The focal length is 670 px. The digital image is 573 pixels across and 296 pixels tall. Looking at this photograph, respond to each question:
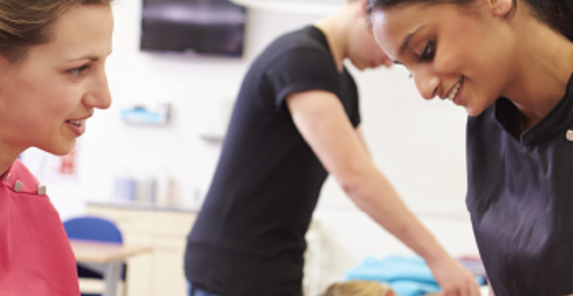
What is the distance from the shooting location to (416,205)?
5.16 metres

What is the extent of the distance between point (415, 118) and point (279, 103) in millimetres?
3704

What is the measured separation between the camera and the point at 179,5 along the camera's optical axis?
5.37 m

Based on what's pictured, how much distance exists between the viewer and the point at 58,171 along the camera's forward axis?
554 cm

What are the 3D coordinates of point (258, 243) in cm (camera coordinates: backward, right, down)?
(-165, -7, 24)

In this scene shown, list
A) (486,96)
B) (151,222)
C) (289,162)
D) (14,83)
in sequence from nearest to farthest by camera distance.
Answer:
(14,83) < (486,96) < (289,162) < (151,222)

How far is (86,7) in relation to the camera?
2.96ft

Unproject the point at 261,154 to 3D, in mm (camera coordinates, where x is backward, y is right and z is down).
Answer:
(-1679, -62, 17)

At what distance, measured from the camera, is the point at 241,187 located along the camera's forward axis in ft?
5.47

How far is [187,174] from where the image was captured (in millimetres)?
5430

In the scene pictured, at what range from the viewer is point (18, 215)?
3.36ft

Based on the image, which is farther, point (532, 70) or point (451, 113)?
point (451, 113)

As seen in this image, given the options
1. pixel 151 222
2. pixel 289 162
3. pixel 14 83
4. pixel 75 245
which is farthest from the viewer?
pixel 151 222

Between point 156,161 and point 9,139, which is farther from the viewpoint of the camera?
point 156,161

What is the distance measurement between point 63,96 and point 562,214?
746 mm

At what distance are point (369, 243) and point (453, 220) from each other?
2.19 ft

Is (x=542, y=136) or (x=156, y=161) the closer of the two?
(x=542, y=136)

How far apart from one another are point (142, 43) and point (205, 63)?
0.52m

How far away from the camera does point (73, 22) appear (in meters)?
0.88

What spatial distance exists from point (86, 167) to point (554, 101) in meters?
4.95

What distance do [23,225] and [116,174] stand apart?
14.9 ft

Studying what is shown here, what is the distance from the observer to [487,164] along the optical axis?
123cm

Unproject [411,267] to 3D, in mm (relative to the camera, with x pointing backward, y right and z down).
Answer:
(-2753, 517, 490)
